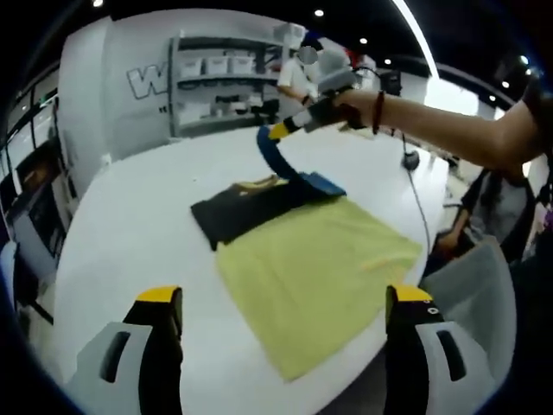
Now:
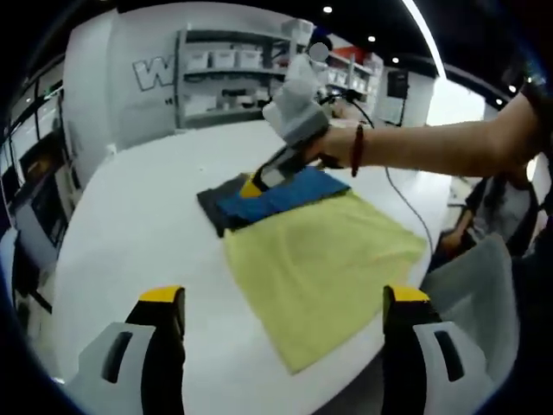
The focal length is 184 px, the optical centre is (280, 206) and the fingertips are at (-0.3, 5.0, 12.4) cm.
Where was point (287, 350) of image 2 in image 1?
[281, 359]
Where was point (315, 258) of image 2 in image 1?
[309, 267]
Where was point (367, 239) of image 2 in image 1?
[362, 246]
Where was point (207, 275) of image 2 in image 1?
[202, 286]
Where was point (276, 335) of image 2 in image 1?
[270, 345]
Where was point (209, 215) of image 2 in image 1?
[203, 227]
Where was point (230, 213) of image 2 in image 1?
[223, 225]
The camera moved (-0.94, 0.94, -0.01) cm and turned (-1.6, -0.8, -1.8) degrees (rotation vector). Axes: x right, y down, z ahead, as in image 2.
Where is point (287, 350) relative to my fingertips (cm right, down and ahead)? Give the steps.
Match in image 1: (281, 359)
Lens distortion: too large to triangulate
Depth ≈ 16.8 cm
Right of the camera ≈ 0.8 cm
Down from the camera ≈ 17.0 cm
Offset = (right, down, depth) - fingertips = (0.8, 17.0, 16.8) - (-0.3, 5.0, 12.4) = (1.1, 12.0, 4.4) cm
Between the fingers? no
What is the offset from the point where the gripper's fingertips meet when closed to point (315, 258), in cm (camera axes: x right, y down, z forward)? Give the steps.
Match in image 1: (309, 267)
Lens distortion: small
With the camera's turn undone = (309, 267) rotated by (1.6, 0.8, 1.8) degrees = (310, 262)
Shift in x = 310 - 315 = -5 px, too small to triangulate
Depth ≈ 28.7 cm
Right of the camera ≈ 5.8 cm
Down from the camera ≈ 8.3 cm
Offset = (right, down, depth) - fingertips = (5.8, 8.3, 28.7) - (-0.3, 5.0, 12.4) = (6.1, 3.3, 16.3) cm
Between the fingers? no
